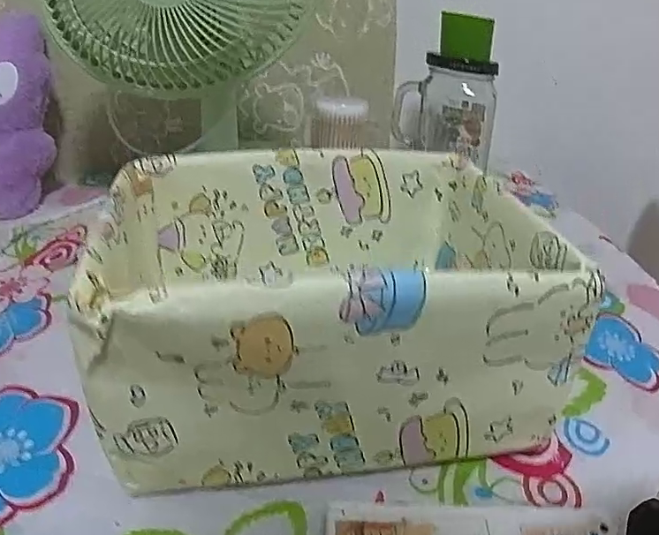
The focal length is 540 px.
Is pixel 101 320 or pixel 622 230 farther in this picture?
pixel 622 230

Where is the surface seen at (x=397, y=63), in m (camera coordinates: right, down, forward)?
(0.084, -0.252, 0.625)

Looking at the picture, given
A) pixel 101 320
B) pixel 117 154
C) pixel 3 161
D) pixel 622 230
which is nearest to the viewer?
pixel 101 320

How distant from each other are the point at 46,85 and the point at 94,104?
0.079m

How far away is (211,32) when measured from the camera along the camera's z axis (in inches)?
14.68

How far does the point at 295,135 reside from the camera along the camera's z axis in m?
0.642

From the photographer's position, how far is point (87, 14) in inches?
14.04

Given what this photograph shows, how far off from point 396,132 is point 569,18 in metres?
0.302

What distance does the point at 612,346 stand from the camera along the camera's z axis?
33.1cm

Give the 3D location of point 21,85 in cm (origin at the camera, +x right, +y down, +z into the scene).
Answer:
(-29.2, -20.4, 46.3)

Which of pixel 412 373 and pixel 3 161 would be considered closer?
pixel 412 373

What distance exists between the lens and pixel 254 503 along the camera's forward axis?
20.5cm

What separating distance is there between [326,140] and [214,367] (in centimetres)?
43.8

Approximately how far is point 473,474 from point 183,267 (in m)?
0.198

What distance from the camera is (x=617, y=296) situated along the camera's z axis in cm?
39.5

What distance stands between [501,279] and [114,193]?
173mm

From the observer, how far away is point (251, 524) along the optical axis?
196 millimetres

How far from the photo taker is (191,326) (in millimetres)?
162

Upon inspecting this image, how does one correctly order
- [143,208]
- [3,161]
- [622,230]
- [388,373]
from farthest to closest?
[622,230]
[3,161]
[143,208]
[388,373]

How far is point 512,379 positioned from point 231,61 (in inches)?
12.56

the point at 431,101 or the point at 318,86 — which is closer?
the point at 431,101

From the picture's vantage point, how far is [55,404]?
0.252m

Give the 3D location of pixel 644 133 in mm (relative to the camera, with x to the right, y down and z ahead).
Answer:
(480, -240, 730)
